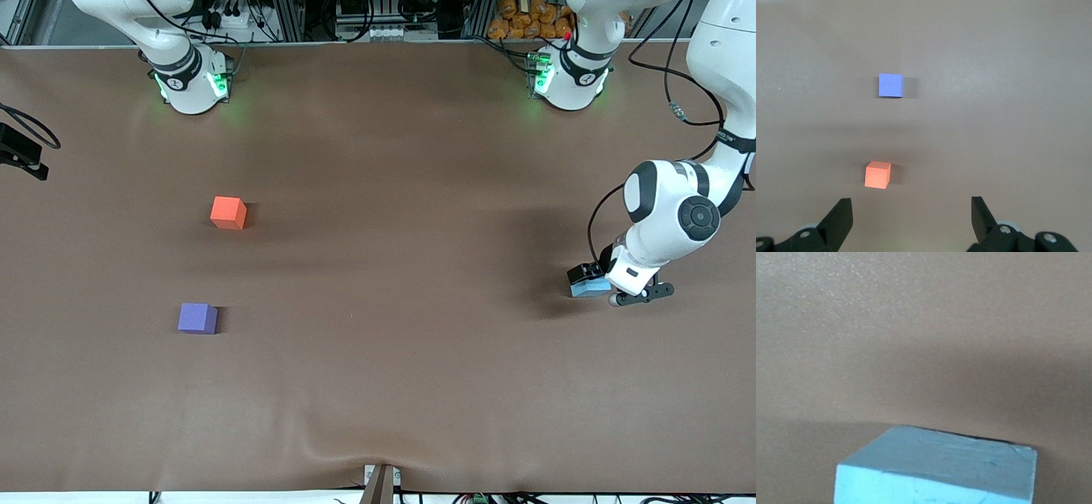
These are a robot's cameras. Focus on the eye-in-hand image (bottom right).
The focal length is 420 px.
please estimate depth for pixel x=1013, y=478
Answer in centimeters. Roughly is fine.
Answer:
Around 14 centimeters.
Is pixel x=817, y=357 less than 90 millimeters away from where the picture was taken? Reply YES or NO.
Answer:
NO.
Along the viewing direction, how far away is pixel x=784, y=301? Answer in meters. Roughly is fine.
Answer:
Around 0.19 meters.
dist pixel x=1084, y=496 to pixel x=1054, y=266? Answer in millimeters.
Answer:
Around 104 millimeters.
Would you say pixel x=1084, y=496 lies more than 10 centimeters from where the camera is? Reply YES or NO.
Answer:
YES.
